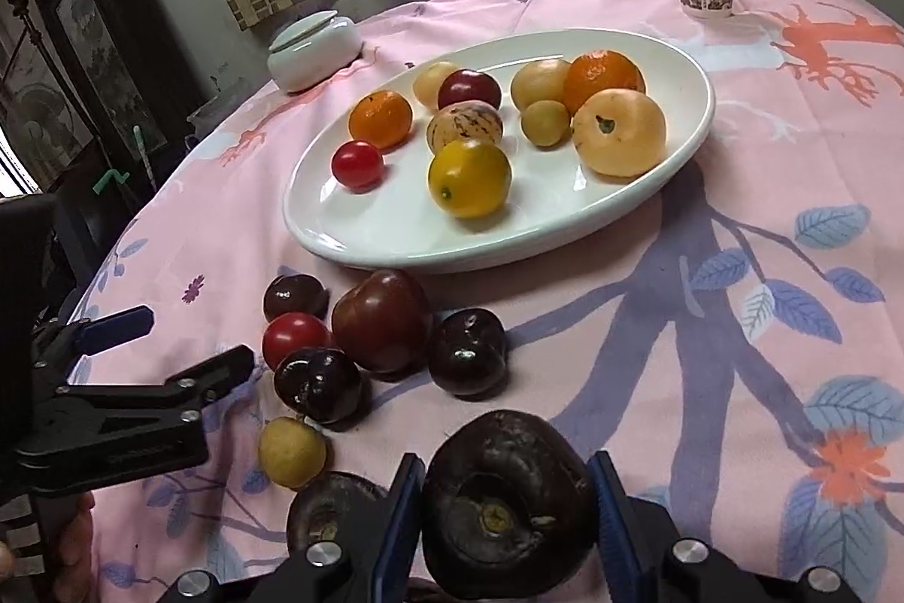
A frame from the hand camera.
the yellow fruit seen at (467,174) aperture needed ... 37 mm
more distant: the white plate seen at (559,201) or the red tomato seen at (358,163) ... The red tomato
